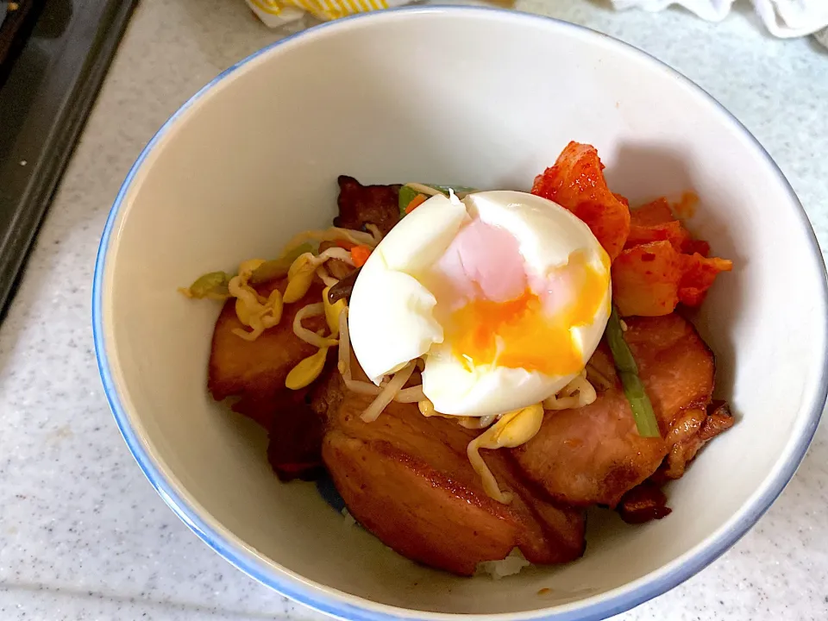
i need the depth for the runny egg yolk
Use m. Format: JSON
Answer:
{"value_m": 0.195}
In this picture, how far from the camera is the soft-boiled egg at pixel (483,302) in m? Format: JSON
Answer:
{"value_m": 0.195}
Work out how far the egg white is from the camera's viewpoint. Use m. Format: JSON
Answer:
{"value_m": 0.193}
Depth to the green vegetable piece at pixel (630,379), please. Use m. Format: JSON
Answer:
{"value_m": 0.214}
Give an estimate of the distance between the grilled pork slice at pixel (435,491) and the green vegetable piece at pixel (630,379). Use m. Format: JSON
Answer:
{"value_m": 0.051}
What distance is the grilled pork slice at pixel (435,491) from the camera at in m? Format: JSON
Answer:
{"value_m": 0.199}
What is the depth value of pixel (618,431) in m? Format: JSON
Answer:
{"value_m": 0.209}
